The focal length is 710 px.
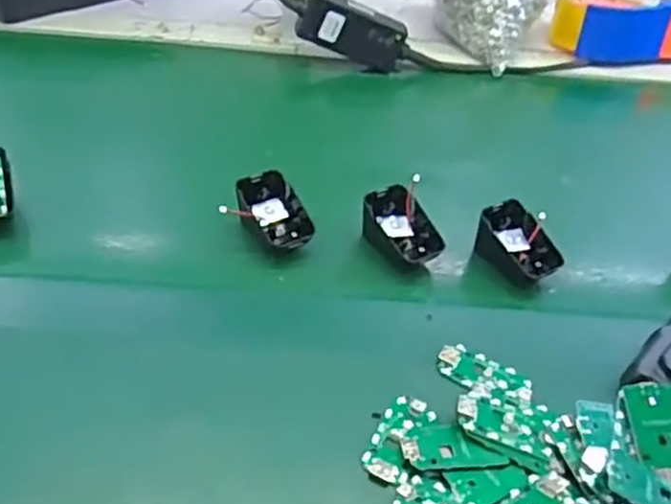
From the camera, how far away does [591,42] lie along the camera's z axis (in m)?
0.886

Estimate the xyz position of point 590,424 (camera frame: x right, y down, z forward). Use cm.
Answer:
(15.9, 10.9, 44.4)

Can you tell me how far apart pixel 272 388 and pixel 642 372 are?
249 mm

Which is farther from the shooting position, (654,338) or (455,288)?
(455,288)

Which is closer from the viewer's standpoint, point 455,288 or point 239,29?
point 455,288

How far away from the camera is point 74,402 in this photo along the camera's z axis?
432 millimetres

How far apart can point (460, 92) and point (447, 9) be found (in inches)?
3.77

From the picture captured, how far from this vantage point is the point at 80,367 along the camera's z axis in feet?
1.483

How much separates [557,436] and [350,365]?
0.138 m

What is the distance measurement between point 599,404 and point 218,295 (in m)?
0.269

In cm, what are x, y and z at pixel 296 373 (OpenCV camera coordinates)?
(-2.6, 8.1, 46.6)

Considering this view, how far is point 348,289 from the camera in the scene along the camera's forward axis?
54.7 cm

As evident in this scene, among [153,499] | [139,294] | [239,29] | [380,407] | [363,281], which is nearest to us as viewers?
[153,499]

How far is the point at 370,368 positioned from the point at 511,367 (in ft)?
0.322

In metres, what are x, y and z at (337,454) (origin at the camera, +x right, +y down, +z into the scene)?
(0.001, 0.124, 0.425)

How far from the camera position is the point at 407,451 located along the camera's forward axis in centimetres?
42.6

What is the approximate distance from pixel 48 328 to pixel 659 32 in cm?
76.7

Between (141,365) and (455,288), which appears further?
(455,288)

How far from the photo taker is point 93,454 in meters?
0.406

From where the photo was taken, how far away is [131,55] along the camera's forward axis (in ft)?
2.616

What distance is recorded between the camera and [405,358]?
1.588ft

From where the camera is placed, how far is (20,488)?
0.384 m

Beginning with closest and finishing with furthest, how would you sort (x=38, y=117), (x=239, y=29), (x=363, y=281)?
(x=363, y=281) < (x=38, y=117) < (x=239, y=29)
